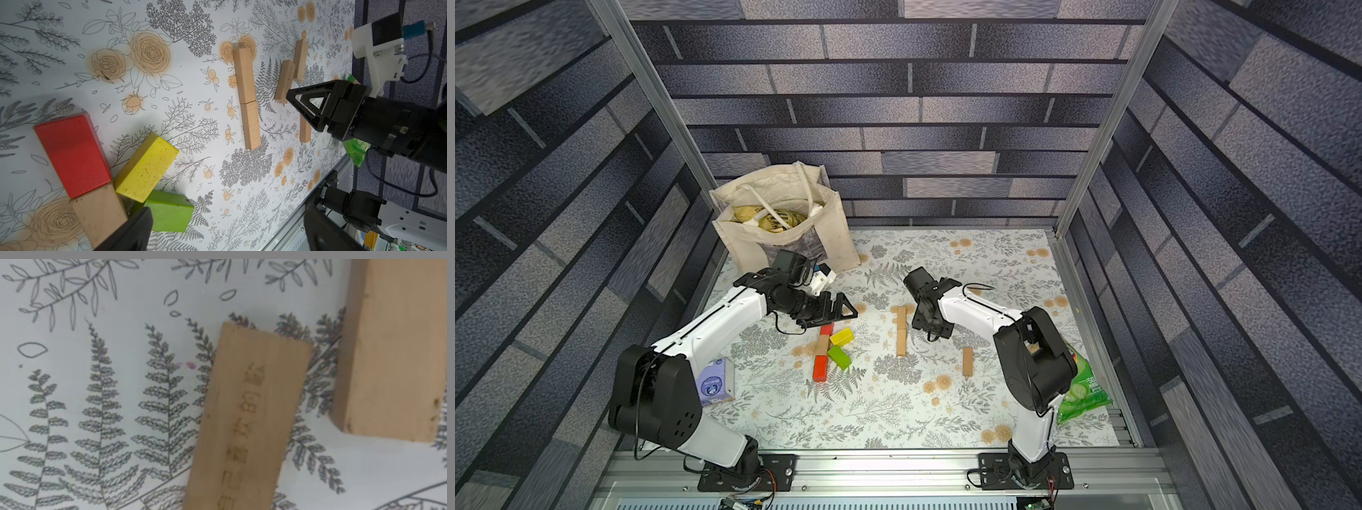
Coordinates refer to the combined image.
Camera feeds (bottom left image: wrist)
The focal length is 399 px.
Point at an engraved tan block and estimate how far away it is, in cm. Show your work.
Position in the image: (239, 462)
Edges: (193, 454), (280, 476)
Size in the image = sqrt((280 - 193)^2 + (476 - 454)^2) = 90 px
Real size ≈ 2.5 cm
Depth = focal length * real size / size in the image = 399 * 2.5 / 90 = 11.1 cm
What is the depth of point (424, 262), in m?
0.102
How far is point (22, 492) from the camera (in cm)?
13.5
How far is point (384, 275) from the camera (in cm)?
10.4
